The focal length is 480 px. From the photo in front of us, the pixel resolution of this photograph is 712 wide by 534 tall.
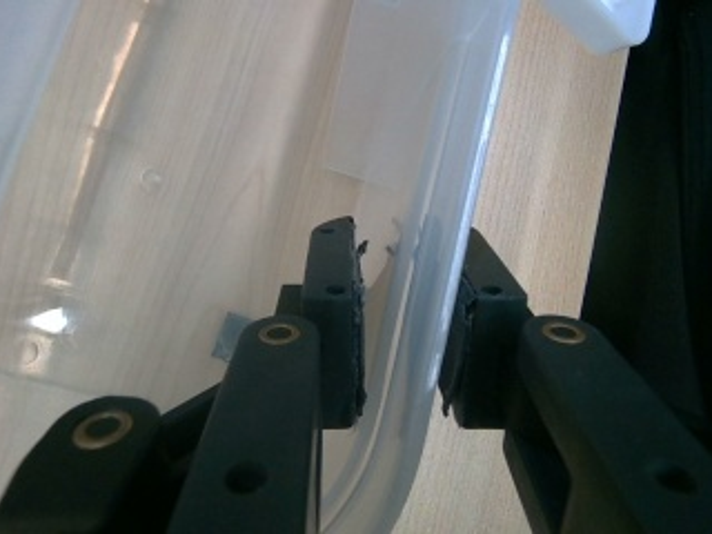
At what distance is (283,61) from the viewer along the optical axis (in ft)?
0.557

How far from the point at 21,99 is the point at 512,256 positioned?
175mm

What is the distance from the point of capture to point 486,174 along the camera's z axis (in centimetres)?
17.5

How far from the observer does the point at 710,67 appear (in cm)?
19.6

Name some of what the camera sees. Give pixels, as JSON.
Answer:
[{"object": "curved clear wall", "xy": [408, 368]}]

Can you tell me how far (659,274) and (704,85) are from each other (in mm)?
79

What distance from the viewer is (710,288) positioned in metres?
0.190

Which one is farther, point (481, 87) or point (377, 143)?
point (377, 143)

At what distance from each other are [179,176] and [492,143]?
112 millimetres

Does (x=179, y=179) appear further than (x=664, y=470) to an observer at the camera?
Yes

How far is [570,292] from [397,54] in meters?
0.107

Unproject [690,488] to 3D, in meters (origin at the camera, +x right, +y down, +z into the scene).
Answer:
(0.030, 0.020, 0.043)

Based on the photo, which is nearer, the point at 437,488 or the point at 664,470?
the point at 664,470

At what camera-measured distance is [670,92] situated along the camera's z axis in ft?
0.658

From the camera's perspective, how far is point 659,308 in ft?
0.643

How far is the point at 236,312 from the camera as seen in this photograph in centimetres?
16.0

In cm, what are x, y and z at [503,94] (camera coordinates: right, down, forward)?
(5.5, -6.4, 17.9)

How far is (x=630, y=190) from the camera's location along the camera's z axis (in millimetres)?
199
